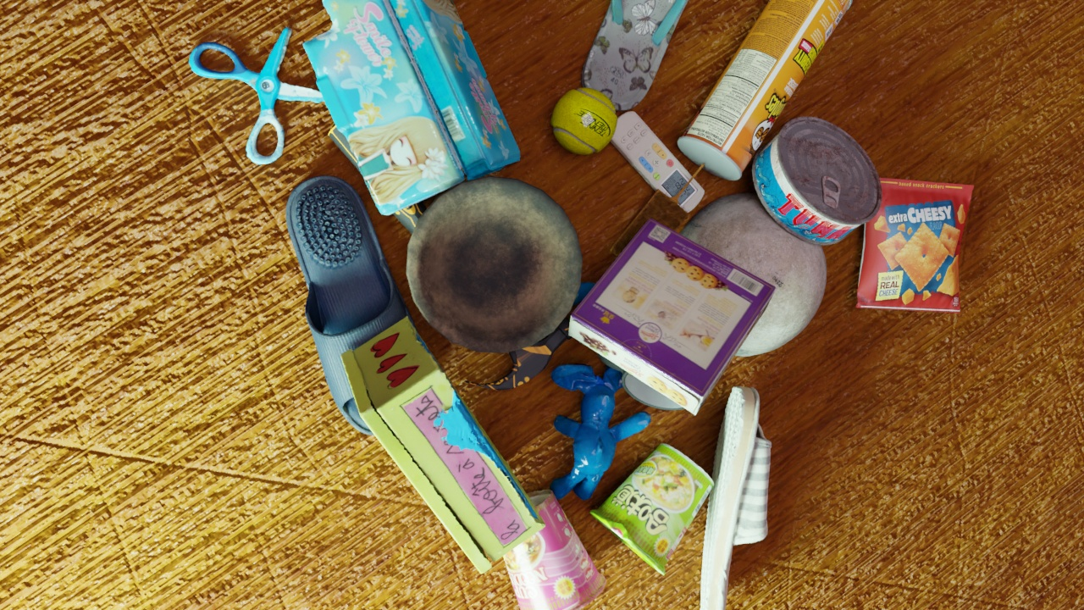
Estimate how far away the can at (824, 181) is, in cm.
80.8
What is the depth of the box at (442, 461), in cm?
72.5
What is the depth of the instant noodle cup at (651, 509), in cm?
82.0
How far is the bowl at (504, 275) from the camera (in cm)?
73.5
